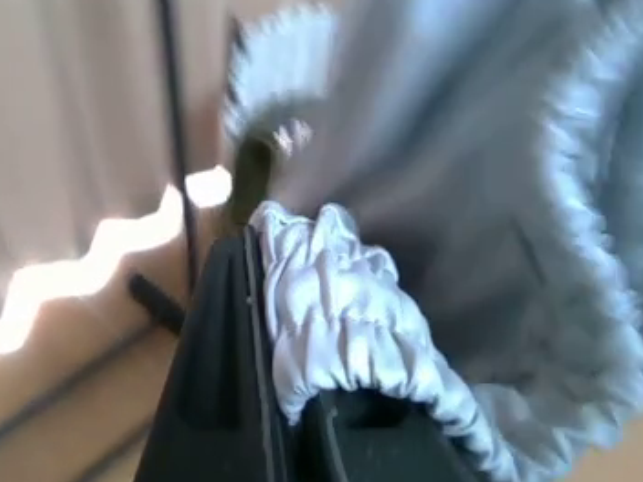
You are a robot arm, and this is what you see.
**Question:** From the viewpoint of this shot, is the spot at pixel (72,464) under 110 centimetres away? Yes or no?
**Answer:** Yes

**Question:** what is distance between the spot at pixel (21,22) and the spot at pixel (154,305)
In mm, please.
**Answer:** 496 millimetres

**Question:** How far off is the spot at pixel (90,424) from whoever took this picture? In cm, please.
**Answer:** 87 centimetres

